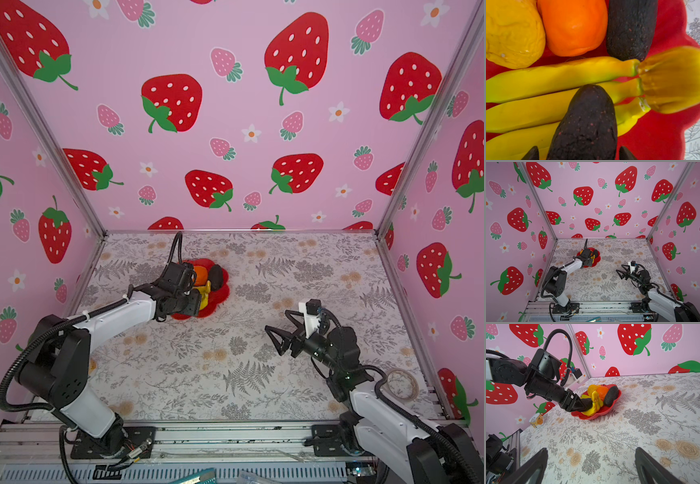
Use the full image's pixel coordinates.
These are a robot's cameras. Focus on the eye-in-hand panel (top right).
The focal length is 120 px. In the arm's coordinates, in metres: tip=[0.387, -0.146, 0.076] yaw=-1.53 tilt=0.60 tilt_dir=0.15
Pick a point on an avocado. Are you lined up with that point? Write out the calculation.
Avocado: pixel (583, 124)
Where the gripper would land if it went straight down: (579, 152)
Error right in the image ≈ 0.005 m
Error up in the image ≈ 0.025 m
Image right, in the arm's axes = (cos(yaw), sin(yaw)) = (cos(-1.53), sin(-1.53)) = (0.041, -0.999)
Image up, in the arm's axes = (-sin(yaw), cos(yaw)) = (0.999, 0.041)
Move = error right × image right + error up × image up = 0.005 × (0.041, -0.999) + 0.025 × (0.999, 0.041) = (0.025, -0.004) m
Target = tip + move = (0.387, -0.146) + (0.025, -0.004) = (0.412, -0.150) m
Distance to move = √(0.025² + (-0.004)²) = 0.025 m
Lined up (within 0.02 m)? 0.025 ≥ 0.02, so no
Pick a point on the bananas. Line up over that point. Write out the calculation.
Bananas: pixel (535, 80)
Where the gripper would land if it went straight down: (579, 152)
Error right in the image ≈ -0.040 m
Error up in the image ≈ 0.056 m
Image right, in the arm's axes = (cos(yaw), sin(yaw)) = (cos(-1.53), sin(-1.53)) = (0.041, -0.999)
Image up, in the arm's axes = (-sin(yaw), cos(yaw)) = (0.999, 0.041)
Move = error right × image right + error up × image up = -0.040 × (0.041, -0.999) + 0.056 × (0.999, 0.041) = (0.054, 0.042) m
Target = tip + move = (0.387, -0.146) + (0.054, 0.042) = (0.441, -0.104) m
Distance to move = √(0.054² + 0.042²) = 0.068 m
Already lined up (within 0.02 m)? 0.068 ≥ 0.02, so no
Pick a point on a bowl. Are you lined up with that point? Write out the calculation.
Bowl: pixel (666, 148)
Where the gripper would land if it went straight down: (579, 152)
Error right in the image ≈ 0.078 m
Error up in the image ≈ -0.001 m
Image right, in the arm's axes = (cos(yaw), sin(yaw)) = (cos(-1.53), sin(-1.53)) = (0.041, -0.999)
Image up, in the arm's axes = (-sin(yaw), cos(yaw)) = (0.999, 0.041)
Move = error right × image right + error up × image up = 0.078 × (0.041, -0.999) + (-0.001) × (0.999, 0.041) = (0.002, -0.078) m
Target = tip + move = (0.387, -0.146) + (0.002, -0.078) = (0.389, -0.224) m
Distance to move = √(0.002² + (-0.078)²) = 0.078 m
Lined up (within 0.02 m)? 0.078 ≥ 0.02, so no
